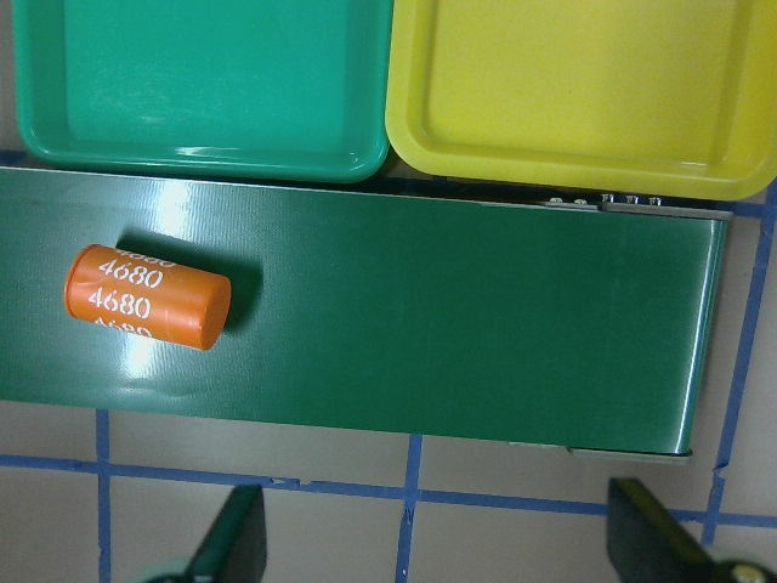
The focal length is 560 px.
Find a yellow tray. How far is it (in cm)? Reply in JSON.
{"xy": [627, 96], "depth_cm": 39.0}
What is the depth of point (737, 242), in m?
0.41
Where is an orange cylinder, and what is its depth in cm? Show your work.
Location: (130, 292)
Edges: (67, 276), (226, 316)
Size in pixels = √((226 − 67)² + (316 − 276)²) = 164 px
Real size ≈ 9.3 cm
Depth = focal length × real size ÷ size in pixels = 560 × 9.3 ÷ 164 = 31.8 cm
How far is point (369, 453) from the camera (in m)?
0.44
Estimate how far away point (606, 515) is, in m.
0.45
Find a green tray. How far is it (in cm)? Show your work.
Location: (236, 88)
Edges: (18, 91), (384, 91)
Size in pixels = 384 − 18 = 366 px
Real size ≈ 24.6 cm
Depth = focal length × real size ÷ size in pixels = 560 × 24.6 ÷ 366 = 37.6 cm
